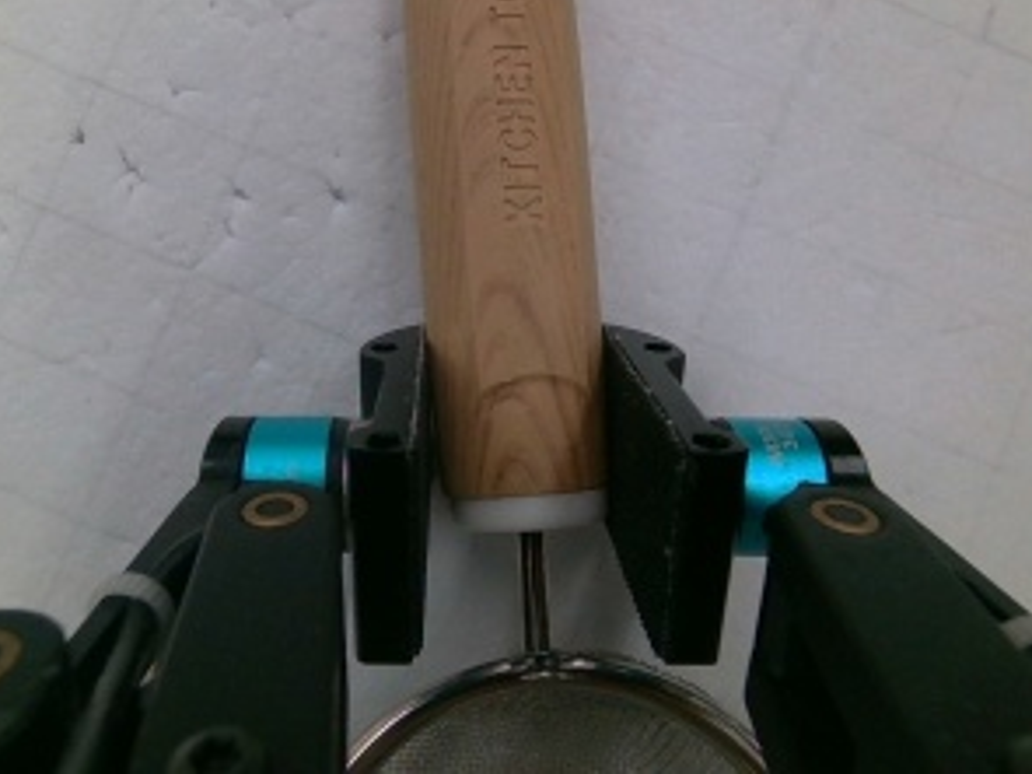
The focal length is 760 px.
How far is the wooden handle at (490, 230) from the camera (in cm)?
8.6
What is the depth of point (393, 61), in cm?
11.2
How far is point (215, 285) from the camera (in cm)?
11.0
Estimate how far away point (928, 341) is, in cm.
11.2
